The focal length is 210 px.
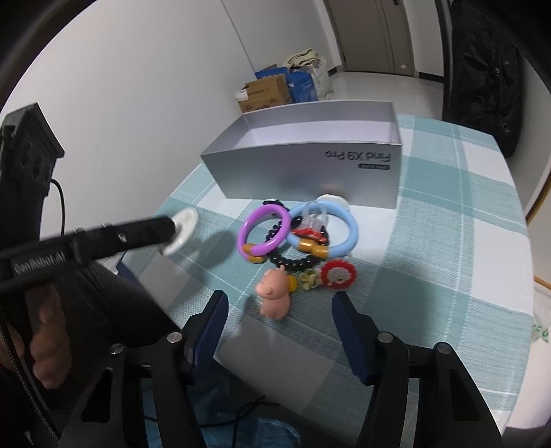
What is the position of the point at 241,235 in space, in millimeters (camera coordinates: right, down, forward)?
(-35, -3, 182)

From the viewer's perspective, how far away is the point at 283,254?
167mm

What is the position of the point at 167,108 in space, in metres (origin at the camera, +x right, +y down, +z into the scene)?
(-0.536, -0.617, 0.757)

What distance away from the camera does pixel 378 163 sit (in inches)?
5.17

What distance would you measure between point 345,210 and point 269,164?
7.2 cm

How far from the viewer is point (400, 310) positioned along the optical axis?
114 mm

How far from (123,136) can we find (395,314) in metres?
1.037

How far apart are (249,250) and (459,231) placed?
0.554 ft

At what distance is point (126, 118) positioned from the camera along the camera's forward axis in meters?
0.617

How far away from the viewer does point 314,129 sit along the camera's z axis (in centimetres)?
22.0

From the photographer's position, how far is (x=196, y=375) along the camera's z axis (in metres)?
0.061

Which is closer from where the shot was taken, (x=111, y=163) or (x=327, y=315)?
(x=327, y=315)

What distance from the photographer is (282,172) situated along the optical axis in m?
0.173

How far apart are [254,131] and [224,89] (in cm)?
103.3

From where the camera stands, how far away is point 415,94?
113.5cm

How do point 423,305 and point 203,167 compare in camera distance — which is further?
point 203,167

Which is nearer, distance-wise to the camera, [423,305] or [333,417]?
[333,417]
